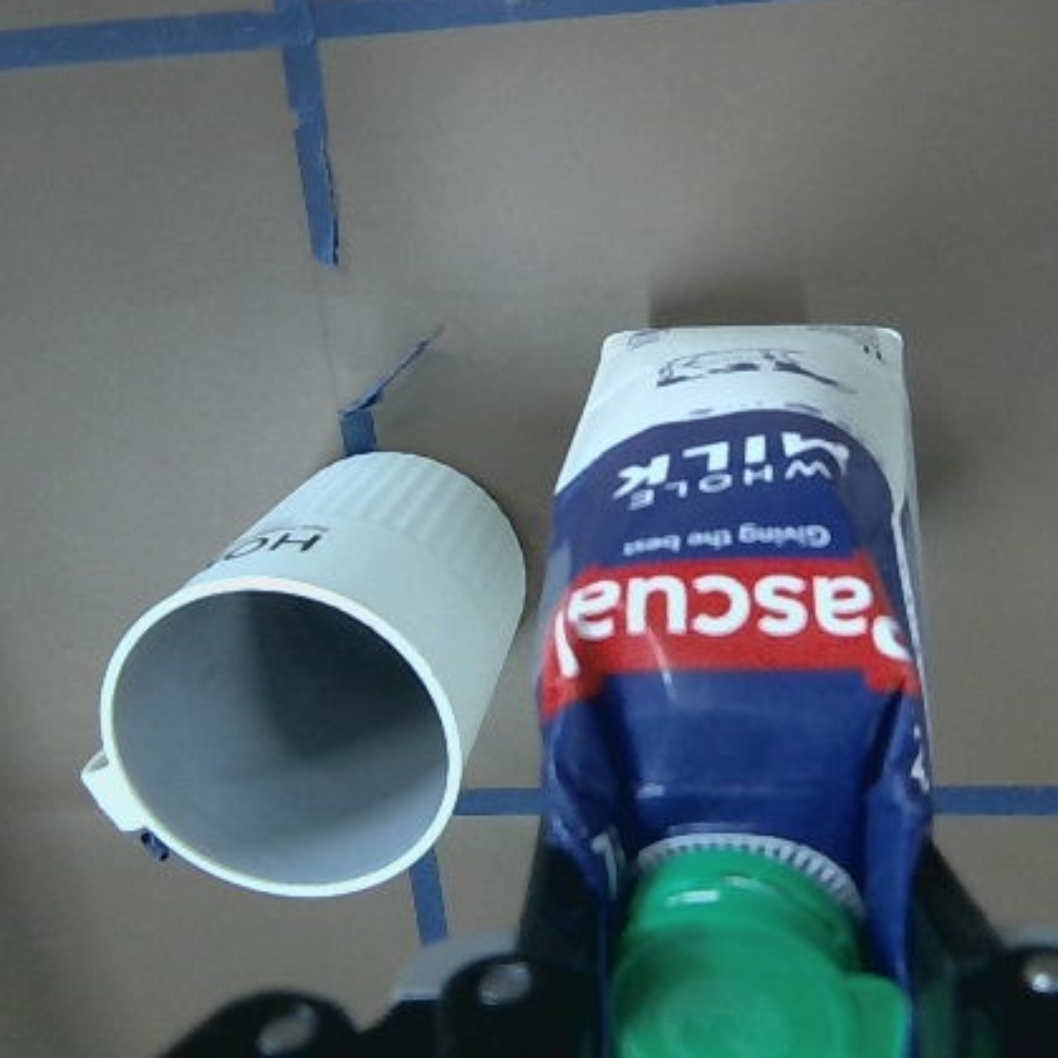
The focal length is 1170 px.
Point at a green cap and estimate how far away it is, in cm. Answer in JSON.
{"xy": [736, 958], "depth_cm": 12.9}
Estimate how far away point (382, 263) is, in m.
0.324
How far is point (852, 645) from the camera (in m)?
0.141
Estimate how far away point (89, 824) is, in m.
0.397
